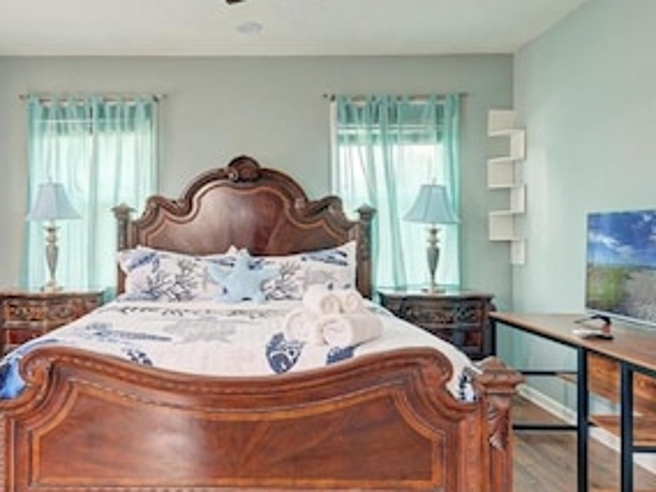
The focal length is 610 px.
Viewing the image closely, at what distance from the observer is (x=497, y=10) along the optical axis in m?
4.02

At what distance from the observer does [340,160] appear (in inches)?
185

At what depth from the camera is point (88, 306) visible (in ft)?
13.4

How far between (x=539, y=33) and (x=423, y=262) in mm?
1794

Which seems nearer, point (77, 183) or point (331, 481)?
point (331, 481)

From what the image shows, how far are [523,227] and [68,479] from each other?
3.72 meters

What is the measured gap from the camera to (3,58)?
173 inches

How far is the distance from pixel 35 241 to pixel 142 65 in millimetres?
1589

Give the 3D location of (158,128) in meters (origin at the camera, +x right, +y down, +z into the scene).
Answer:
(-1.33, -0.91, 4.50)

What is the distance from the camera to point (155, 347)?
90.0 inches

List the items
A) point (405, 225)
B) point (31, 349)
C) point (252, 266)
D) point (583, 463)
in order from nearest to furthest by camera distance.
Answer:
1. point (31, 349)
2. point (583, 463)
3. point (252, 266)
4. point (405, 225)

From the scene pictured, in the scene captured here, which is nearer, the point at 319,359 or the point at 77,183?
the point at 319,359

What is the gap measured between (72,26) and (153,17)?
1.96ft

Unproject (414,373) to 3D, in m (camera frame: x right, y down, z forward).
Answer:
(0.29, 0.46, 2.32)

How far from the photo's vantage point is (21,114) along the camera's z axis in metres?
4.40

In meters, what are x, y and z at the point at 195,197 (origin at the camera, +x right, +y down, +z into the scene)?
(-1.02, -0.36, 4.40)

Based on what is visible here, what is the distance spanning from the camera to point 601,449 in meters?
3.77

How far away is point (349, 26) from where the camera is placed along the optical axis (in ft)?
13.5

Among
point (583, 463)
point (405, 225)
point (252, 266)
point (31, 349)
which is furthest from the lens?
point (405, 225)

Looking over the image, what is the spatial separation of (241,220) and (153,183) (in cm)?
74

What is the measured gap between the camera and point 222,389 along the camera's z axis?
2.22 metres

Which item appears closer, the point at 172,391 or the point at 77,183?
the point at 172,391

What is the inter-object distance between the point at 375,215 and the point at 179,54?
193 centimetres
